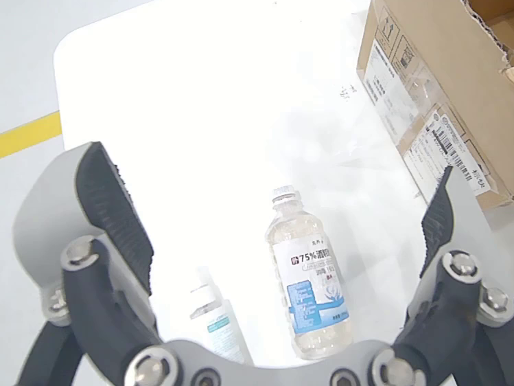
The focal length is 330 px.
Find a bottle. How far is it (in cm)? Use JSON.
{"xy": [305, 262], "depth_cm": 33.9}
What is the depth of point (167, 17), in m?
0.53
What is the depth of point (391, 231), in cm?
40.1
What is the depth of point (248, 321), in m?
0.38
